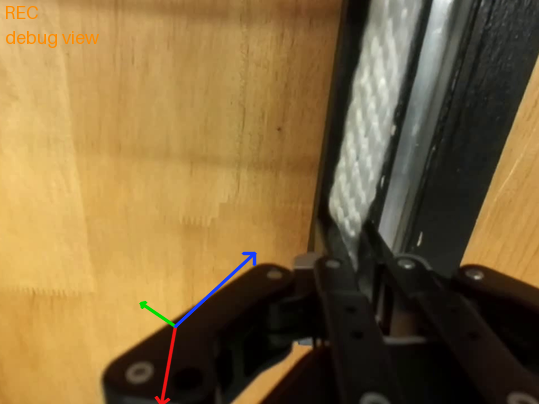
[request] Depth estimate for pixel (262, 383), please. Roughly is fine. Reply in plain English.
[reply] Around 11 centimetres.
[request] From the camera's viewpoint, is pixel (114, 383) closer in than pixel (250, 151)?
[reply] Yes
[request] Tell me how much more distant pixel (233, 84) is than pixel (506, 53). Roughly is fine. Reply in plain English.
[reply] Roughly 6 centimetres.
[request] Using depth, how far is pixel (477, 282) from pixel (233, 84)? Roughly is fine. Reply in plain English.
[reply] I'd say 14 centimetres.
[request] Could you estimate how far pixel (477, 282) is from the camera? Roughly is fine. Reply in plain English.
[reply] That's 12 centimetres.
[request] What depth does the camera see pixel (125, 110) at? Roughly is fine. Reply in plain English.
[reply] 21 centimetres.
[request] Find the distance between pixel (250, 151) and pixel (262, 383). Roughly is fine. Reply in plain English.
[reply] About 13 centimetres.
